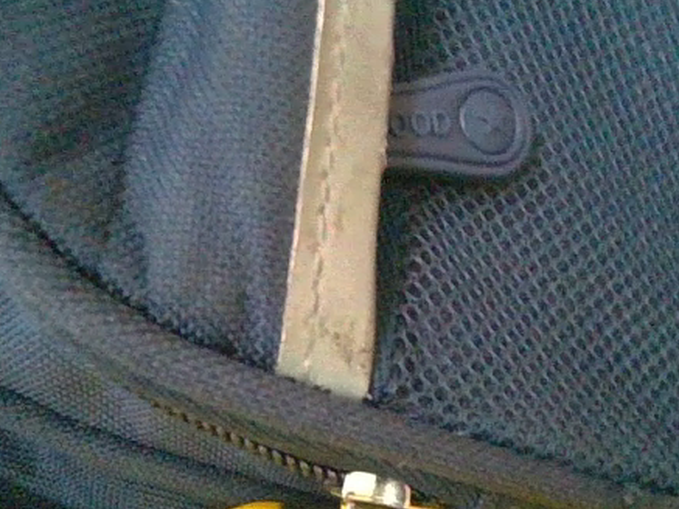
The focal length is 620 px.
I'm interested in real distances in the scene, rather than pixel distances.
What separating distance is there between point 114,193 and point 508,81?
0.046 metres

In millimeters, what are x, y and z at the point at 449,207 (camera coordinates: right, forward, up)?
(12, 68, 5)

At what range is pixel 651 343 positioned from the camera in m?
0.067

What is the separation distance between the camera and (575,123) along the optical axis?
0.070 meters

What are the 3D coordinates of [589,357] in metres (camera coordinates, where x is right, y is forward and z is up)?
(0.028, 0.066, -0.011)

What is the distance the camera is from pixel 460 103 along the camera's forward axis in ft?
0.221

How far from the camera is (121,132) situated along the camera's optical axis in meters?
0.071

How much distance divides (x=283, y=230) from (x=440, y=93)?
0.022 m

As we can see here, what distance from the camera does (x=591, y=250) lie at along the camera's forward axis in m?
0.067

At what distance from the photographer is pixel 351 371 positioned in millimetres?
65

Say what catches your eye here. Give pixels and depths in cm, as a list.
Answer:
- grey strip (345, 159): 6.6 cm

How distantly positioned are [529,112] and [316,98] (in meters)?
0.024

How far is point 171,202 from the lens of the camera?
0.223 feet

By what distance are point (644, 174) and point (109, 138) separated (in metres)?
0.061

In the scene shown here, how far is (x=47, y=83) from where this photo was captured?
6.7 cm
